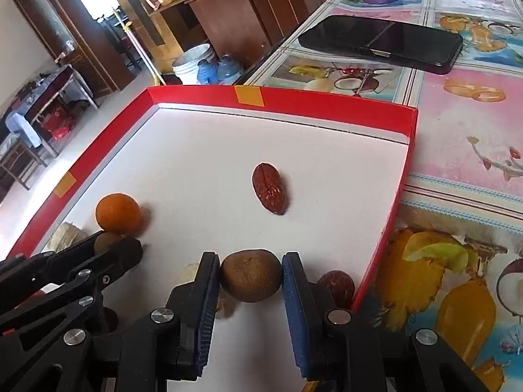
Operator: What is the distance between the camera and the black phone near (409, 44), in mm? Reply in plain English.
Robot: Measured from the camera, the black phone near (409, 44) is 217mm away.
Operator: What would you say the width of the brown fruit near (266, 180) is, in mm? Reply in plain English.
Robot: The breadth of the brown fruit near (266, 180) is about 16mm.
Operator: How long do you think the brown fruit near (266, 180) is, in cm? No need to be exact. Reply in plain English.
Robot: Judging from the image, the brown fruit near (266, 180) is about 3cm long.
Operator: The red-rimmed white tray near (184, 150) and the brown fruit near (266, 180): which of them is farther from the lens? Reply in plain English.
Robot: Given the red-rimmed white tray near (184, 150) and the brown fruit near (266, 180), the farther one from the lens is the red-rimmed white tray.
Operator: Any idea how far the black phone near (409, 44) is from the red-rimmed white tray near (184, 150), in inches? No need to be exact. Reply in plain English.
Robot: A string stretched from the black phone near (409, 44) to the red-rimmed white tray near (184, 150) would measure 9in.
